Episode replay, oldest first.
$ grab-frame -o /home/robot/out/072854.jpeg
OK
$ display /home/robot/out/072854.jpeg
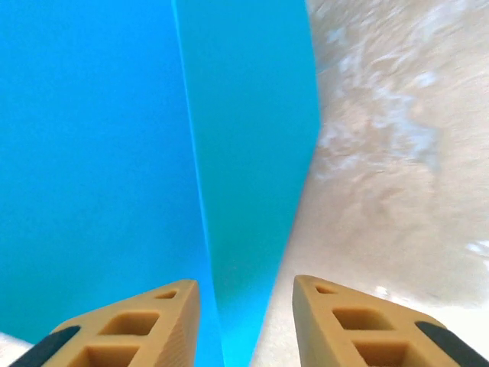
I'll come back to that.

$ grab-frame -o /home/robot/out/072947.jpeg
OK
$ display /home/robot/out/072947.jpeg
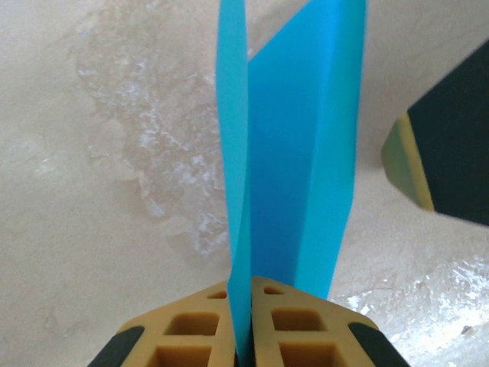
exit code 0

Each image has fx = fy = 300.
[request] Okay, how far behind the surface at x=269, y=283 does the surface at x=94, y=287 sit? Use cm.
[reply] 7.5 cm
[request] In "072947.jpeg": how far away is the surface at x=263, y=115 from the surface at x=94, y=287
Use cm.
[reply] 12.9 cm
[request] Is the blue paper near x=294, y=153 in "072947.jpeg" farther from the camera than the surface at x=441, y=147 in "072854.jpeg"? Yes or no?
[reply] Yes
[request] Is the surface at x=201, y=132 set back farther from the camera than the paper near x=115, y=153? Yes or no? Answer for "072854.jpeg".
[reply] No
